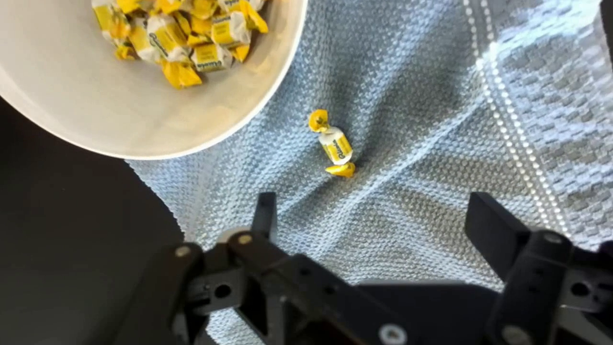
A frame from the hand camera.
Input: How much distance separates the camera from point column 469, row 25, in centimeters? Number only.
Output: 20.0
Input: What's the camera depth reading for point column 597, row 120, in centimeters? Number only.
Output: 21.7
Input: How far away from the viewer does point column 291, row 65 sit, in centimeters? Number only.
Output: 21.2
